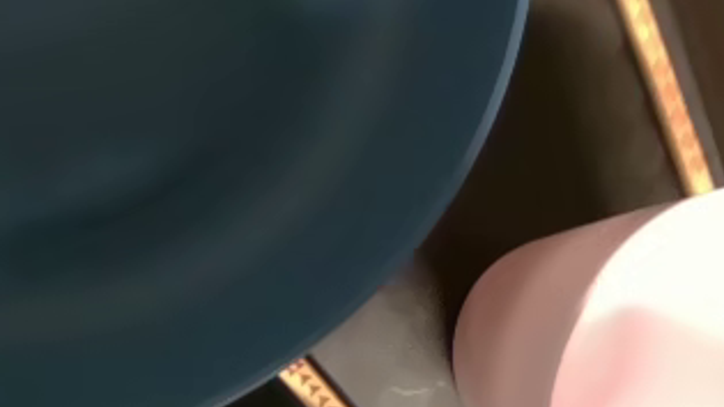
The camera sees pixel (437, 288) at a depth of 192 millimeters.
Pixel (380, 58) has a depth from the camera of 170 millimeters.
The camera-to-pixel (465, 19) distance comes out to 152 millimeters.
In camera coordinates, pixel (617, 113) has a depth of 203 millimeters.
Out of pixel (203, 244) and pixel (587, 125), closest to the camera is pixel (203, 244).
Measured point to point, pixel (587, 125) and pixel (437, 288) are 61 millimeters apart.
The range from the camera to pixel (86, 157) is 180 millimeters.
